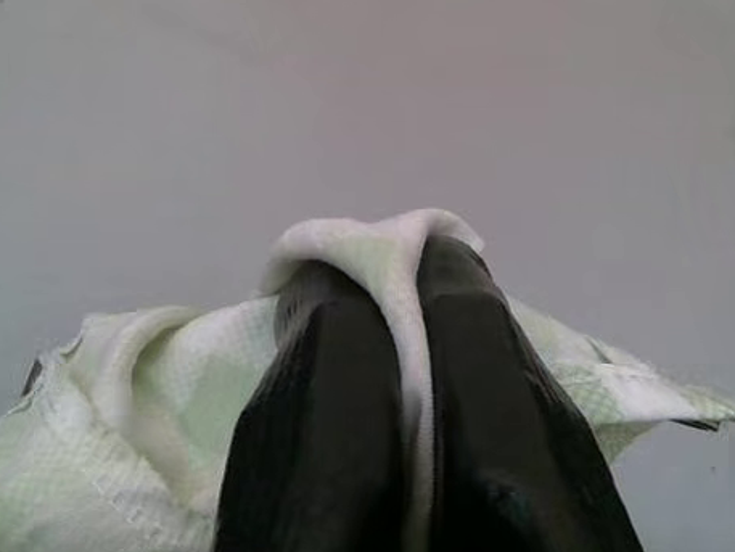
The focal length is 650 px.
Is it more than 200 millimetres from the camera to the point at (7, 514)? no
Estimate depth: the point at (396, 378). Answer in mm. 66
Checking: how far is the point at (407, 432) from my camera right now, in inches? 2.6
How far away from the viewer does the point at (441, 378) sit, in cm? 6.6
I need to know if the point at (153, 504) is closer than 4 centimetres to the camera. no
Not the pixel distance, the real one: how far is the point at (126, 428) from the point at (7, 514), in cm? 1.6
